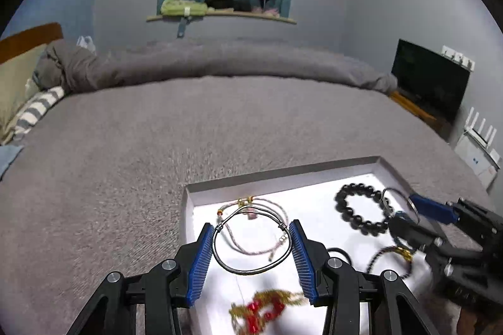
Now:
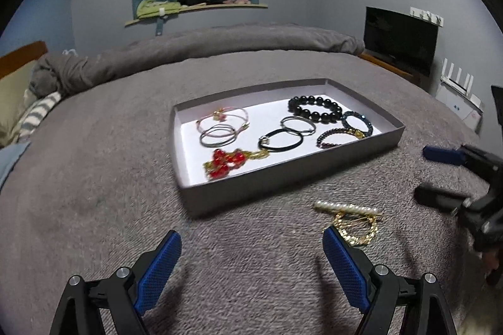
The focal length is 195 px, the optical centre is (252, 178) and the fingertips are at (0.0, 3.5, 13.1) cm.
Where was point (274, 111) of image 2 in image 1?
[317, 206]
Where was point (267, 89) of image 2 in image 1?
[308, 171]
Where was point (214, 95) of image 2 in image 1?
[241, 176]
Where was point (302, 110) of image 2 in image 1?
[353, 215]
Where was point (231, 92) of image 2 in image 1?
[264, 174]
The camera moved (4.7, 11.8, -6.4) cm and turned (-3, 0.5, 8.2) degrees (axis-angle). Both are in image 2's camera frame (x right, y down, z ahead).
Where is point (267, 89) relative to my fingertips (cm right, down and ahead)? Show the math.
Match in image 1: (308, 171)
Lens distortion: too large to triangulate
Depth by eye ~ 30.4 cm
Right of the camera ~ 2.5 cm
Down from the camera ~ -15.1 cm
Offset = (right, down, depth) - fingertips = (2.5, -15.1, 30.4) - (0.0, 3.5, 13.1) = (2.5, -18.6, 17.3) cm
Is that point where the fingertips would close? no
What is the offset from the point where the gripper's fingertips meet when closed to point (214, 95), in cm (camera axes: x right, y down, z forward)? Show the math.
Match in image 1: (241, 176)
Lens distortion: too large to triangulate
Depth by eye ~ 27.8 cm
Right of the camera ~ -5.9 cm
Down from the camera ~ -12.9 cm
Offset = (right, down, depth) - fingertips = (-5.9, -12.9, 27.8) - (0.0, 3.5, 13.1) = (-5.9, -16.4, 14.7) cm
Is that point where the fingertips would close? no
